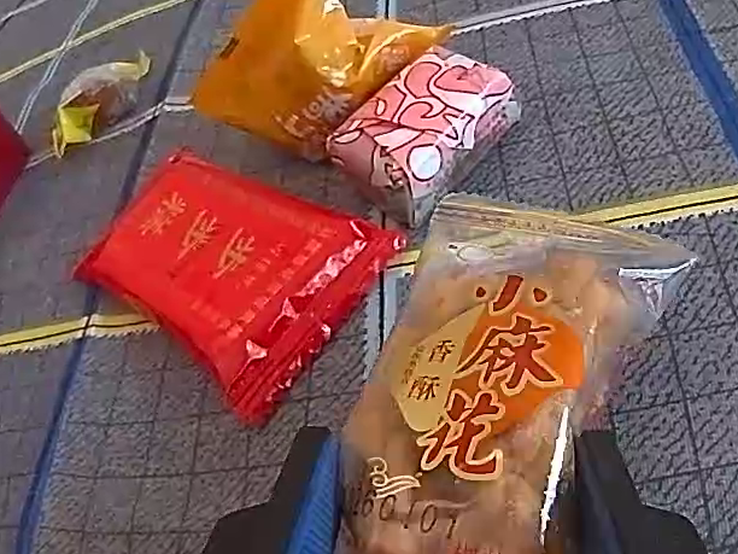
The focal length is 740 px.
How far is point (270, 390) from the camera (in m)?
0.181
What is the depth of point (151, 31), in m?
0.353
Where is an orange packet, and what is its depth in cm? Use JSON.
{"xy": [303, 53], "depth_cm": 21.1}
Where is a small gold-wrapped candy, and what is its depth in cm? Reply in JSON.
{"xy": [98, 103], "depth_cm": 29.0}
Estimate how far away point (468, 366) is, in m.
0.120
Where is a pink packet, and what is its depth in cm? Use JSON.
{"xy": [425, 126], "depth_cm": 19.7}
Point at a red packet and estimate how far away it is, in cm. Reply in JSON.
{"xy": [232, 269], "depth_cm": 20.1}
